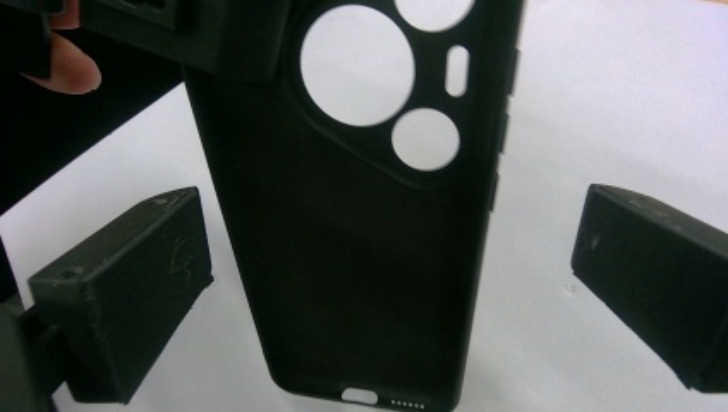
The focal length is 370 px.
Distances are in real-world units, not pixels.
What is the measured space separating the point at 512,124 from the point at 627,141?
67 millimetres

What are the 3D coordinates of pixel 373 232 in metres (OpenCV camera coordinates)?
(0.003, 0.008, 0.111)

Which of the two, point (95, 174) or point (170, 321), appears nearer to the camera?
point (170, 321)

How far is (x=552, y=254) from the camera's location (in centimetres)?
19.7

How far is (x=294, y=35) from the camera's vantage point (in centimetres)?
8.6

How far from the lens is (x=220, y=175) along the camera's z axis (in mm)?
108

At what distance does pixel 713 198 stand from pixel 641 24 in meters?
0.157

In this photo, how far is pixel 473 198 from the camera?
98mm

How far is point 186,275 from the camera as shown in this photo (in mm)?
81

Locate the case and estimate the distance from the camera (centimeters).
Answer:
[361, 241], 11.3 centimeters

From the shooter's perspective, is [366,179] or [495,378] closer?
[366,179]

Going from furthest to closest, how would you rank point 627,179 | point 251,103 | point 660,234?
point 627,179, point 251,103, point 660,234

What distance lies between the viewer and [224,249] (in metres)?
0.257

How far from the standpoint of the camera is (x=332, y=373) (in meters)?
0.149

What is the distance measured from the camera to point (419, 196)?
0.102 m

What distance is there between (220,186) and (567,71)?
10.35 inches

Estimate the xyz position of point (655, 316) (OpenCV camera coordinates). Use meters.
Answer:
(0.056, 0.021, 0.071)

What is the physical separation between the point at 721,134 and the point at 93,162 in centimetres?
49.2
